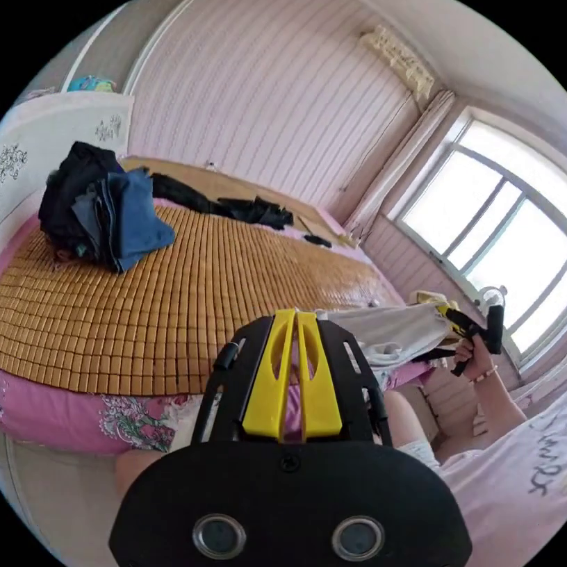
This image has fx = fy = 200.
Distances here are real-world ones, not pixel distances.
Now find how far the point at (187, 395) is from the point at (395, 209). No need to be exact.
293 centimetres
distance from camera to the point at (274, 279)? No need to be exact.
92 centimetres
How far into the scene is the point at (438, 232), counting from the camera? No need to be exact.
202 centimetres
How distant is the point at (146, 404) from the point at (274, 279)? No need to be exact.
71 centimetres
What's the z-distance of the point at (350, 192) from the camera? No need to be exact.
250 centimetres
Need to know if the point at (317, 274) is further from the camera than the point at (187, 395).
Yes
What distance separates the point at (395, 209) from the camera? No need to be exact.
234 centimetres
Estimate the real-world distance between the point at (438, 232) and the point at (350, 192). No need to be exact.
130 centimetres
